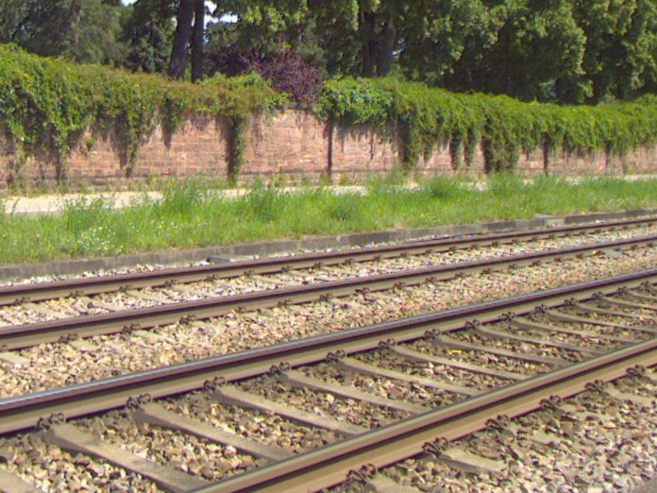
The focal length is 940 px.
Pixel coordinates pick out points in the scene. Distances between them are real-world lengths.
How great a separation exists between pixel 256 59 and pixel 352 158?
13.5 ft

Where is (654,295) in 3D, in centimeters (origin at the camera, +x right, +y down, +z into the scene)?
(324, 44, 1094)

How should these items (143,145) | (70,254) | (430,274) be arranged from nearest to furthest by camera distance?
(70,254) → (430,274) → (143,145)

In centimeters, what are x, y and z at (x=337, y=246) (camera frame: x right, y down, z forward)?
(8, 0, 1359)

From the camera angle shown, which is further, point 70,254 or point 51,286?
point 70,254

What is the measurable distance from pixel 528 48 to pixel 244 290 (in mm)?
36114

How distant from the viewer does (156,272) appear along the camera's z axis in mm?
9747

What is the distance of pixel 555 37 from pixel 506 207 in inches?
1071

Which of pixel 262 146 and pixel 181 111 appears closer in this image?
pixel 181 111

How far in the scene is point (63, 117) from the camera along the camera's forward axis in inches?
701

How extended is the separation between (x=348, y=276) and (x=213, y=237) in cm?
181

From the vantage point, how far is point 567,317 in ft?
30.8

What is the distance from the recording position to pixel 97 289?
9005 mm

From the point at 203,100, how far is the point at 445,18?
55.8 feet

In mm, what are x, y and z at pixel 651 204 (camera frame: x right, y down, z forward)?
(6849, -986, 23020)

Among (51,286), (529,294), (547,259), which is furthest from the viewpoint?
(547,259)

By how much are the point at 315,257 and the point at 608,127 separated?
33.4 m

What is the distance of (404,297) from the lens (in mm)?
9718

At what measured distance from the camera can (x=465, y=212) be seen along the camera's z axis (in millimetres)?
17336

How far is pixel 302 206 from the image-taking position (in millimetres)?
15018

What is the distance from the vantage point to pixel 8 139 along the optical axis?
16956mm

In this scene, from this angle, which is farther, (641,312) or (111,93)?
(111,93)

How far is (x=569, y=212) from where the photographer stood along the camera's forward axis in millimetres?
19484
